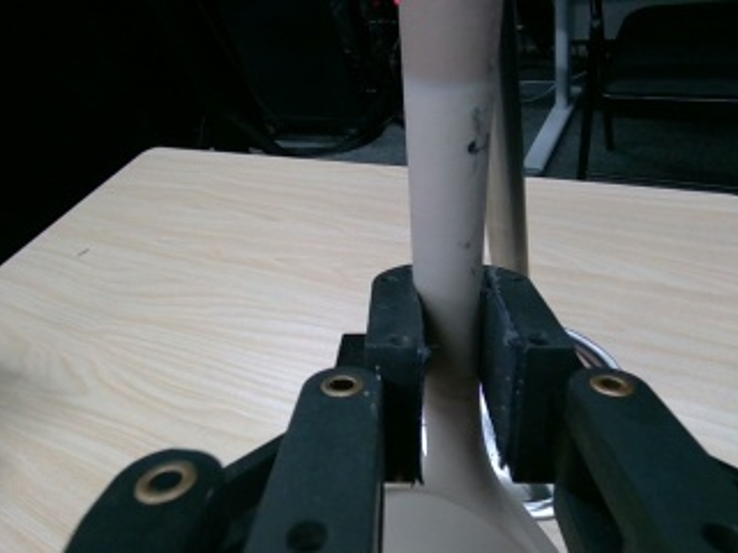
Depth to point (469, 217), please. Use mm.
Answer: 83 millimetres
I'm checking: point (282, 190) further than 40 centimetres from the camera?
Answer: yes
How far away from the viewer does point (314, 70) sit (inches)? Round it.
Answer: 65 inches
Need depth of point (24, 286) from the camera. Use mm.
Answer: 610 millimetres
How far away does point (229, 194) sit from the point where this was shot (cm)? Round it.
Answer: 63 centimetres
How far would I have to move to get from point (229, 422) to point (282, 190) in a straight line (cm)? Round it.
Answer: 30 centimetres
